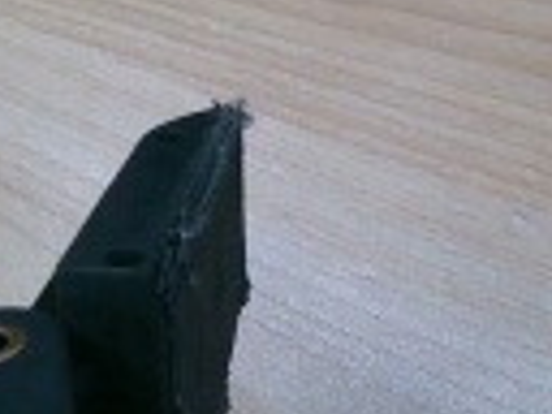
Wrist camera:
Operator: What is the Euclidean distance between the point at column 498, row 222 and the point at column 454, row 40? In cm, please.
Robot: 4.1
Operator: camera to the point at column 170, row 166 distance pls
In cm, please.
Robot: 9.0
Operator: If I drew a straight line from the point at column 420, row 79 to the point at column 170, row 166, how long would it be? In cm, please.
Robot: 8.9
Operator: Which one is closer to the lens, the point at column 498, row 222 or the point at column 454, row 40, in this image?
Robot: point at column 498, row 222
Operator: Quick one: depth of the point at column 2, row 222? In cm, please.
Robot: 15.2
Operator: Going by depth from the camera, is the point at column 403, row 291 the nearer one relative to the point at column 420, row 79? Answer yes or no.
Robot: Yes.
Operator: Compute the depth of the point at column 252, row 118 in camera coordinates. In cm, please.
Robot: 16.4
